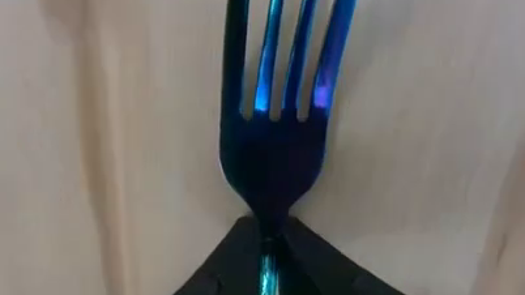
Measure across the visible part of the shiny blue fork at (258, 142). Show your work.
Actual span ~ 2.4 cm
Edge pixels: (221, 135), (323, 156)
Span in pixels = sqrt((323 - 221)**2 + (156 - 135)**2) = 104 px
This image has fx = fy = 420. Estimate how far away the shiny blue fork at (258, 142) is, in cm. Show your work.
Distance = focal length * actual span / span in pixels = 420 * 2.4 / 104 = 9.7 cm
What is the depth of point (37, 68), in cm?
9.4
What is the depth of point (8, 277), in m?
0.116
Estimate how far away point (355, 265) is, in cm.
7.6
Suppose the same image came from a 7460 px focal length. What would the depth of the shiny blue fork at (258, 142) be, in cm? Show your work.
Distance = focal length * actual span / span in pixels = 7460 * 2.4 / 104 = 172.2 cm
